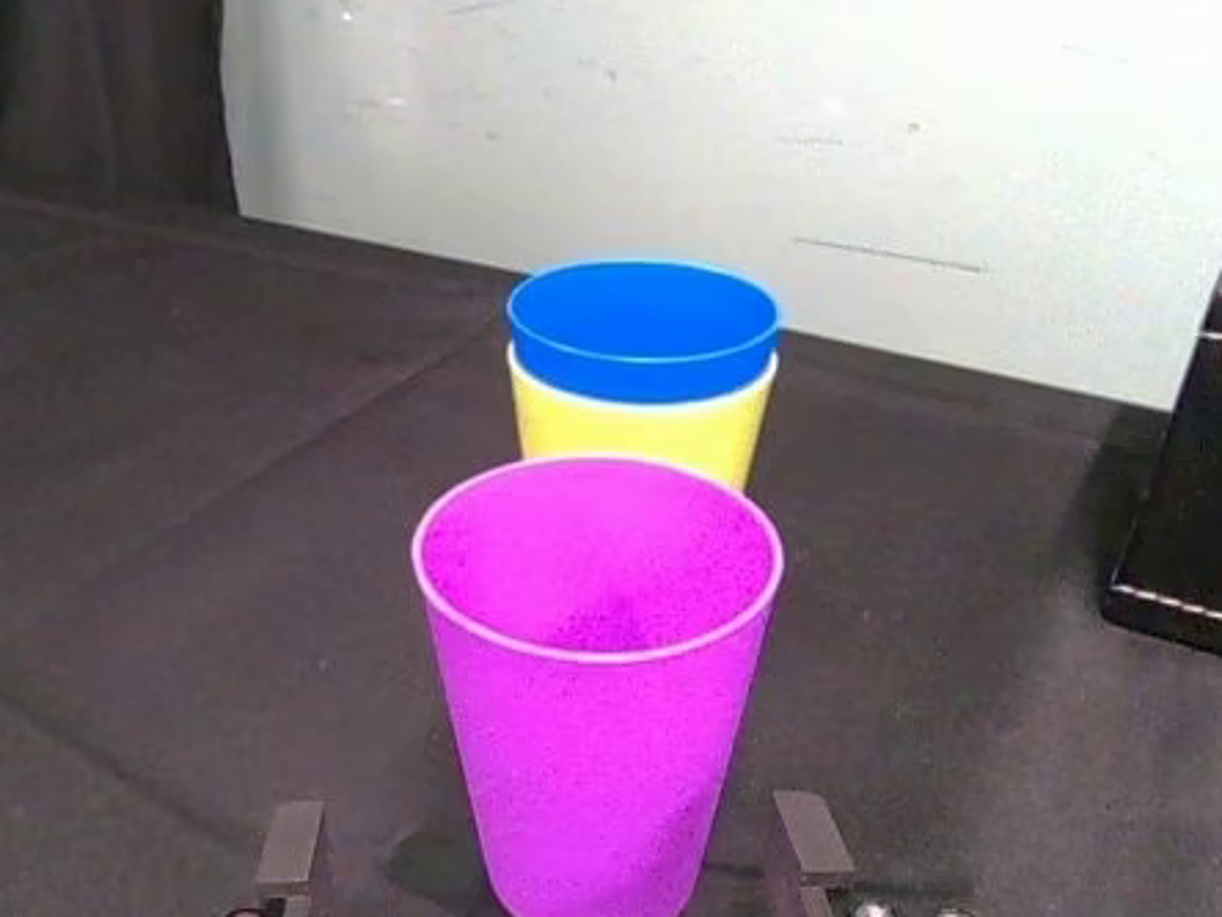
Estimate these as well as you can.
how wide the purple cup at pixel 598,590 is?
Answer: ~5.2 cm
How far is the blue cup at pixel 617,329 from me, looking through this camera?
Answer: ~28.3 cm
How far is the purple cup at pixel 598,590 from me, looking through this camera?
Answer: ~22.8 cm
